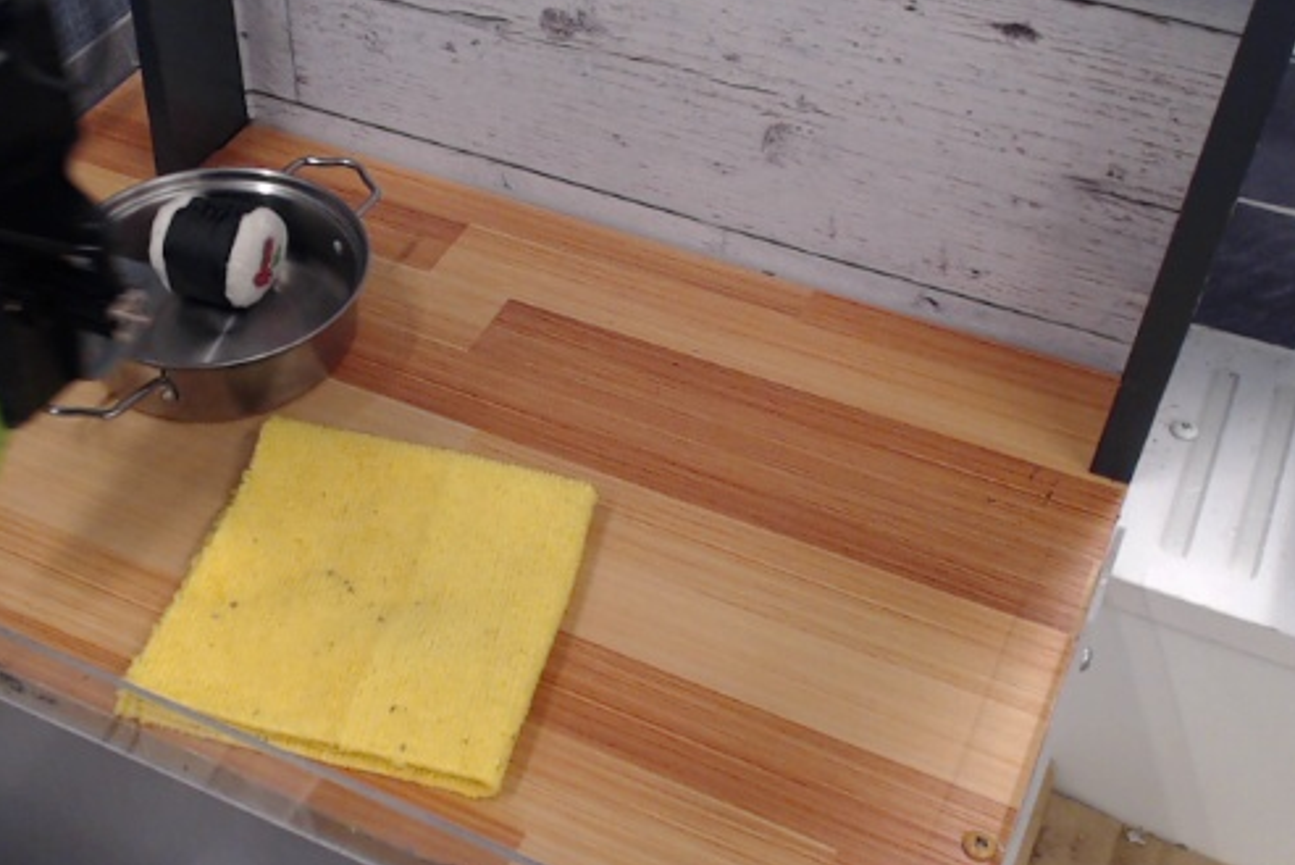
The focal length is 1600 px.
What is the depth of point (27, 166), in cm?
39.2
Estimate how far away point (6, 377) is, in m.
0.404
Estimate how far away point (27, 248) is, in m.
0.387
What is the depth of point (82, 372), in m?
0.428
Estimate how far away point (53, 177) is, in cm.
39.0
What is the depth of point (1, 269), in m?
0.387
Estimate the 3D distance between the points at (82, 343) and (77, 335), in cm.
0.3
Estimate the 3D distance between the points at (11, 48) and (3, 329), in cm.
6.7
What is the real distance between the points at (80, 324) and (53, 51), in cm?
6.6
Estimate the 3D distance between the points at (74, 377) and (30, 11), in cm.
9.9
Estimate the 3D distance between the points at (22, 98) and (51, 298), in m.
0.048
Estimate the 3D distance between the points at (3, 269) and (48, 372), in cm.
4.2
